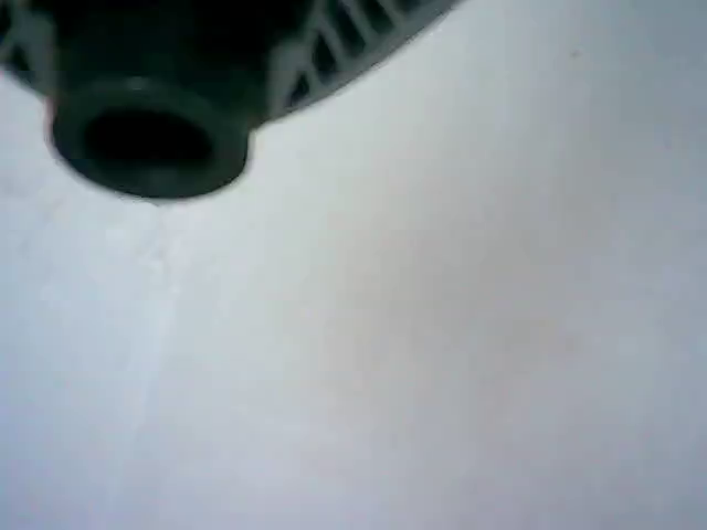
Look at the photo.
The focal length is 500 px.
Tell me if the point at x=44, y=458 is beyond 20 centimetres from the camera. (Y/N)
Answer:
Y
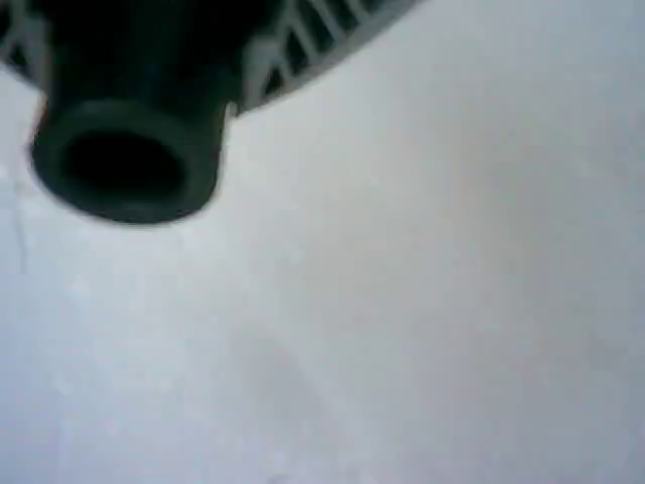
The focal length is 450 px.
Tell me if the point at x=625, y=343 is beyond 50 centimetres from the camera. (Y/N)
Answer:
N
